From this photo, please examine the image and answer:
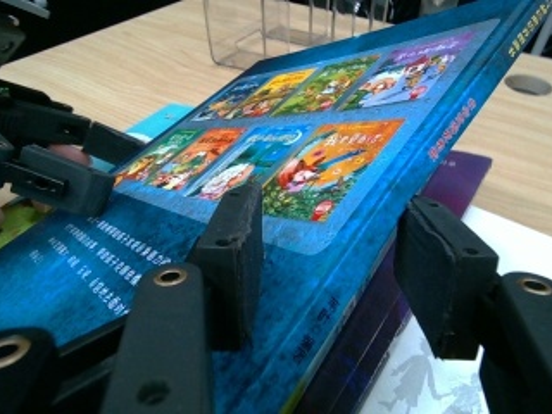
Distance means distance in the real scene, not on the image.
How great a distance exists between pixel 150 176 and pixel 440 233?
17.2 cm

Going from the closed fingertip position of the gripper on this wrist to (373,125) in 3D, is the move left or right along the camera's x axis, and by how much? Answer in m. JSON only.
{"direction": "right", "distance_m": 0.020}

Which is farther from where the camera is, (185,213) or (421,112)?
(185,213)

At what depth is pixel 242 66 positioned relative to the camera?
0.448 m

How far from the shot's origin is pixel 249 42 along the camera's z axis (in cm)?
43.3

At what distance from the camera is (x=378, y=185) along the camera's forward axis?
0.097 m

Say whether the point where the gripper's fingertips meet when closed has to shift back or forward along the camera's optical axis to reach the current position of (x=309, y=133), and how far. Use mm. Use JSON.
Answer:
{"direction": "forward", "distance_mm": 53}

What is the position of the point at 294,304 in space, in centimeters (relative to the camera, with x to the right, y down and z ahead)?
(0.4, 2.1, 8.2)

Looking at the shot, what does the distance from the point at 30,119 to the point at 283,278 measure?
21.6cm

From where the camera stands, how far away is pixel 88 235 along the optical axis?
0.187 m

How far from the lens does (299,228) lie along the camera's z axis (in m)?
0.100

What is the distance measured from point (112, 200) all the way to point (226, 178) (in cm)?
7.7

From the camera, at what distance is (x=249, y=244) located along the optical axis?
80 millimetres

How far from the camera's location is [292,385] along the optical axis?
70 mm

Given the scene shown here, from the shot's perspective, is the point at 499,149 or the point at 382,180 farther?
the point at 499,149

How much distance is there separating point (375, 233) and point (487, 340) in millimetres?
32

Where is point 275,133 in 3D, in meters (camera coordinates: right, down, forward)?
(0.000, -0.036, 0.182)

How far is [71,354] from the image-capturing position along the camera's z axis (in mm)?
64

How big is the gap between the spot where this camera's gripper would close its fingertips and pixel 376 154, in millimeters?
27

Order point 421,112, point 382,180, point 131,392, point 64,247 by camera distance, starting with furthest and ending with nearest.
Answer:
point 64,247
point 421,112
point 382,180
point 131,392

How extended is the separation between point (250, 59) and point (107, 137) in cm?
23.3

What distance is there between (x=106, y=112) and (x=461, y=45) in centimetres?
34.7

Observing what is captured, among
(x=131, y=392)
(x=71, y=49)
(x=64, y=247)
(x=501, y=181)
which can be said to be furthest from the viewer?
(x=71, y=49)

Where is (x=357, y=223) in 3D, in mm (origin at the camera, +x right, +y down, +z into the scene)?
(20, 4, 90)

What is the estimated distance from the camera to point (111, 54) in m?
0.496

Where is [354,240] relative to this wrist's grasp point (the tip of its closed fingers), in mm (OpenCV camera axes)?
(2, 1, -25)
